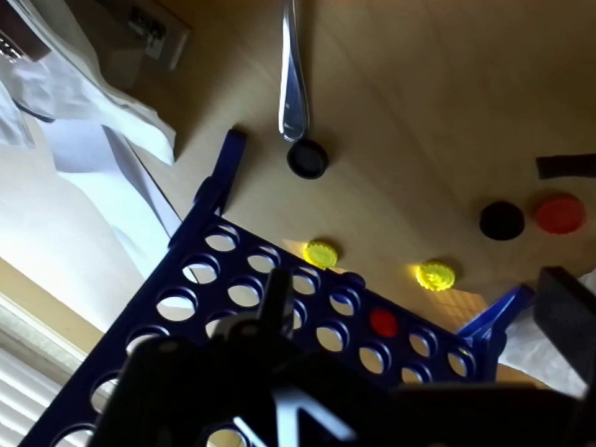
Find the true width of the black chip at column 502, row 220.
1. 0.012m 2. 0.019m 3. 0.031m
3. 0.031m
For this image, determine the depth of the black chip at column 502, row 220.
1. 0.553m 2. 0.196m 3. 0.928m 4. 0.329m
4. 0.329m
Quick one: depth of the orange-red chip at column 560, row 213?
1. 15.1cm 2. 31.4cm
2. 31.4cm
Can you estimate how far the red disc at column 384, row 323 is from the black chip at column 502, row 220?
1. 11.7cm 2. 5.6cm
1. 11.7cm
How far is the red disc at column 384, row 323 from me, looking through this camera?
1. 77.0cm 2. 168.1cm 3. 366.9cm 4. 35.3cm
4. 35.3cm
